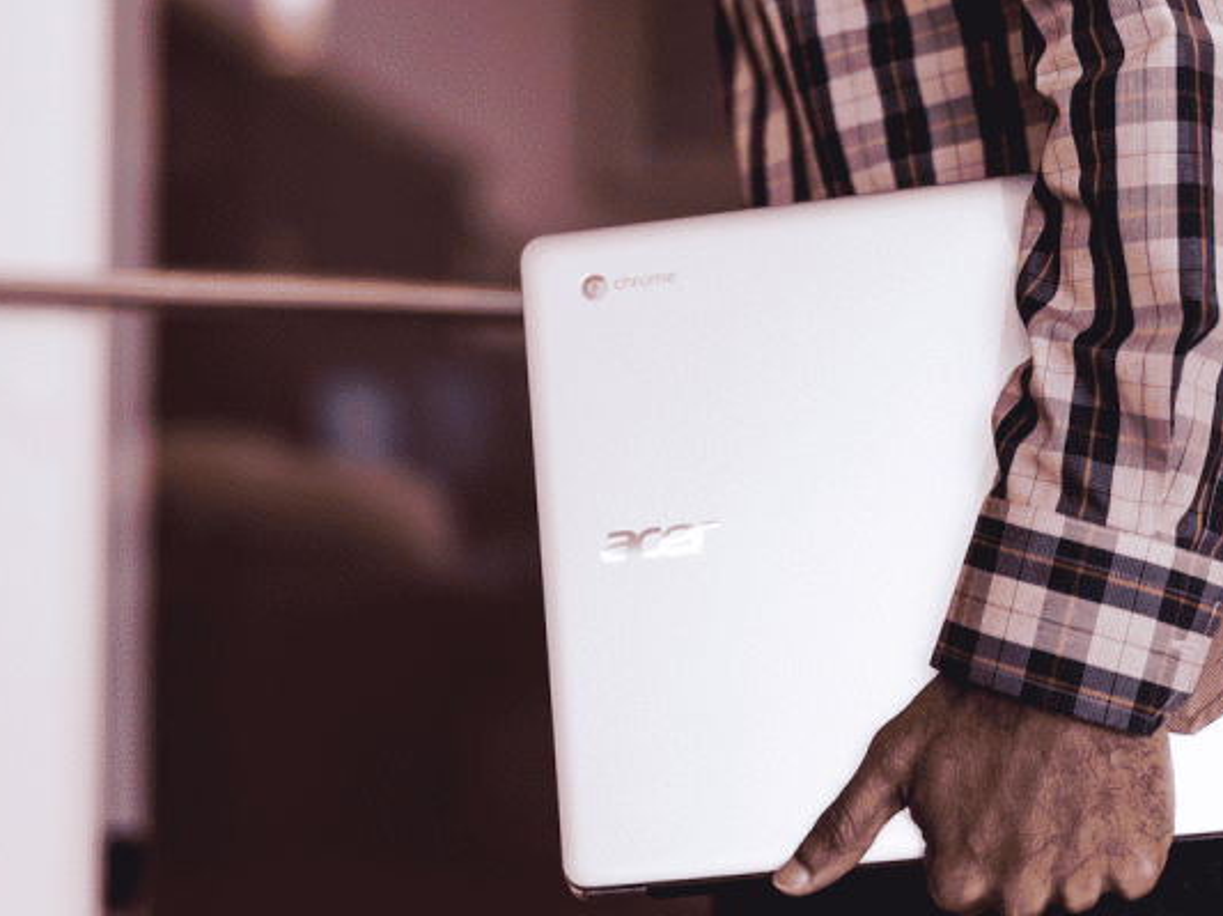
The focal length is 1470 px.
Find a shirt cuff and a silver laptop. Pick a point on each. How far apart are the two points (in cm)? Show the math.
Shirt cuff: at (1079, 616), depth ≈ 49.7 cm
Silver laptop: at (877, 471), depth ≈ 56.0 cm
Gap in the image plane ≈ 7.4 cm
Depth gap = 56.0 − 49.7 = 6.3 cm
Distance = √(gap in the image plane² + depth gap²) = √(7.4² + 6.3²) = 9.7 cm
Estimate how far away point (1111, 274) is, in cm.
50.1
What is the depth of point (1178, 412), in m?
0.492
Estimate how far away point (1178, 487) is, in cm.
49.9
